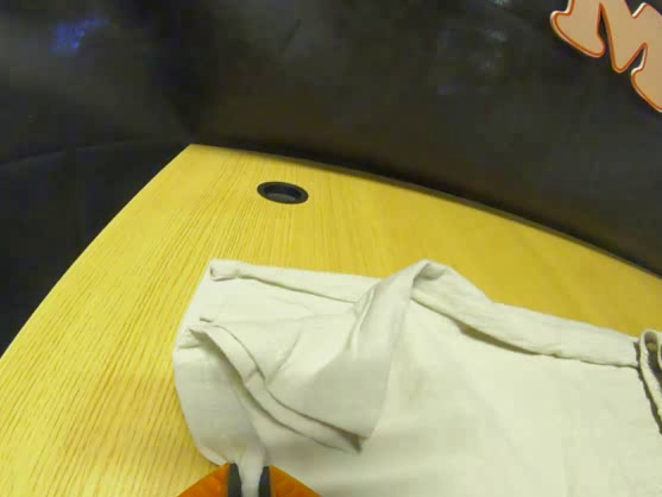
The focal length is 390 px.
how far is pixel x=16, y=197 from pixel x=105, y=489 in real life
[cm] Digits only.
46.3
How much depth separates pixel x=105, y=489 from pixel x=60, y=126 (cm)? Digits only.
24.2
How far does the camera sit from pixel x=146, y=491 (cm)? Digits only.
11.8
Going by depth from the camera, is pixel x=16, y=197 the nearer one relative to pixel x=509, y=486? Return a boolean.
false
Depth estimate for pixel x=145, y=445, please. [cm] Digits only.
13.9
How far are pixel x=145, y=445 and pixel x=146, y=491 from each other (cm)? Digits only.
2.7
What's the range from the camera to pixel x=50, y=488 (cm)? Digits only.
10.1
